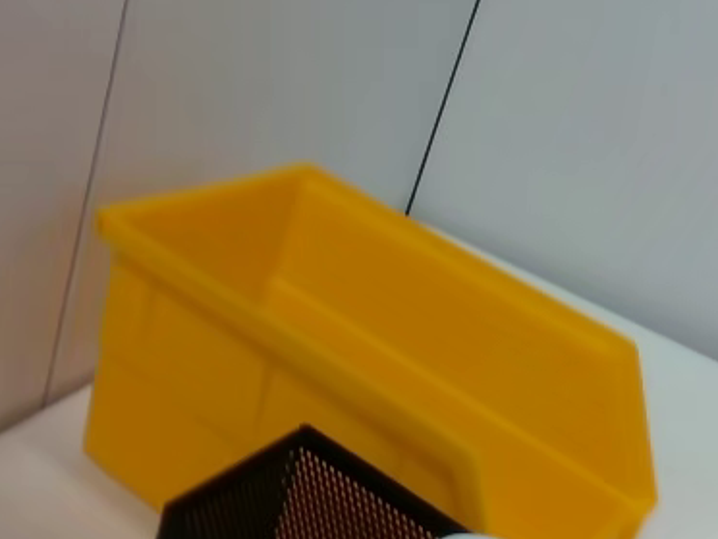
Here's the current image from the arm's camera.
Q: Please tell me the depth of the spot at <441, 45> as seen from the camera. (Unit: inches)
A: 31.8 in
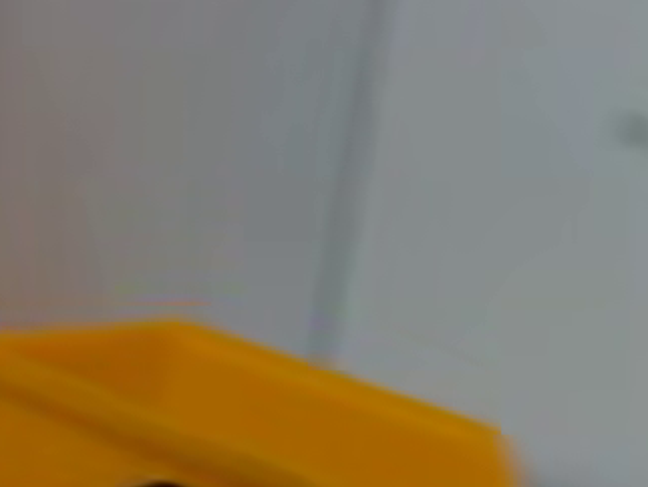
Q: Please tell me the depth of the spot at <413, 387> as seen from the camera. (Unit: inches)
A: 34.8 in
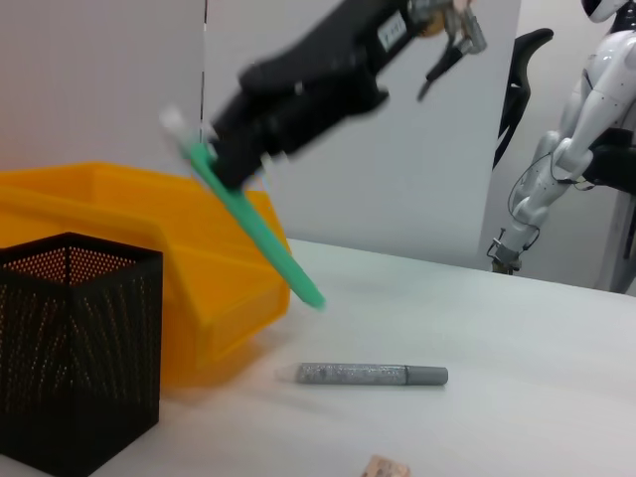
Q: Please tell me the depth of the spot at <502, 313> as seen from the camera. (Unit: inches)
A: 24.5 in
